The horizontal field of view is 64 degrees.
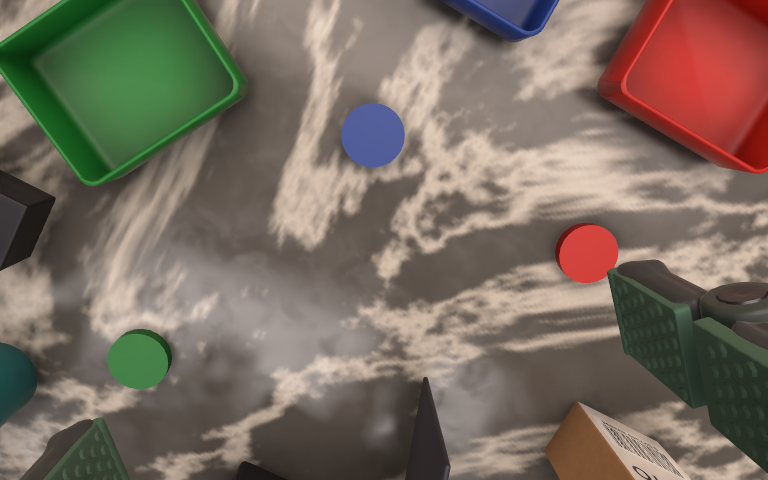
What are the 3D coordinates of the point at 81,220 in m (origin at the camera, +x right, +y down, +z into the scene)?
(-0.216, -0.014, 0.440)

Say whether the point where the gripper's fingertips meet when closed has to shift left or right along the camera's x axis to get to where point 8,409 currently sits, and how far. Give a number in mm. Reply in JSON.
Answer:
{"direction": "left", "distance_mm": 253}

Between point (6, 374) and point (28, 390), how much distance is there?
1.03 inches

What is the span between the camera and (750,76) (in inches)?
17.13

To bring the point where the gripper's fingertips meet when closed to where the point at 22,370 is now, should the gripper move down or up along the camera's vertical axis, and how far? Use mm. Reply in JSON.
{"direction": "down", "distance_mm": 56}

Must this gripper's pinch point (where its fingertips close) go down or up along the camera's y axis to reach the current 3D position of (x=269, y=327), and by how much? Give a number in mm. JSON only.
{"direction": "down", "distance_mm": 27}

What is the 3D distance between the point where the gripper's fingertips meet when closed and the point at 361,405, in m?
0.328

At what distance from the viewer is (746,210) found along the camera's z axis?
0.460 m

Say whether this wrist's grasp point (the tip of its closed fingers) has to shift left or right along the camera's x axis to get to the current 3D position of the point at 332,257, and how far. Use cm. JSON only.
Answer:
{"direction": "left", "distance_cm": 3.3}

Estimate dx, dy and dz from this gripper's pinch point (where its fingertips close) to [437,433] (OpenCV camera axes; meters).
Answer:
(0.039, 0.084, 0.225)

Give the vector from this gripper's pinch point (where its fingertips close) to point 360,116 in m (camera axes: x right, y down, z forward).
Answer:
(-0.011, -0.123, 0.257)

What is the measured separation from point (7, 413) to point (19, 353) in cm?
4.7

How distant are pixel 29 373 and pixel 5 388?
3.0cm

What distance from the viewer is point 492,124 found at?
1.436 feet

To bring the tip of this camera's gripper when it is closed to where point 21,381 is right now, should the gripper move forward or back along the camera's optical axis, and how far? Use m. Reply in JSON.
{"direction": "forward", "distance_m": 0.274}

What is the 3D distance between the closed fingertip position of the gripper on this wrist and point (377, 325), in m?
0.302

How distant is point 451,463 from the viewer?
495mm

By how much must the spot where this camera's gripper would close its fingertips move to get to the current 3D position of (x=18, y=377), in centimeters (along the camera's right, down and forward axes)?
(-25.5, 5.9, 27.2)

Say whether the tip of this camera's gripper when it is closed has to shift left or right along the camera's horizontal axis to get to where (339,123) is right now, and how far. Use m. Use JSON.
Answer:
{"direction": "left", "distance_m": 0.026}

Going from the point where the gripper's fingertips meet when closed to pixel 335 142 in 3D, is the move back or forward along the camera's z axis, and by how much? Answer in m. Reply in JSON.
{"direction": "forward", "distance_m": 0.270}
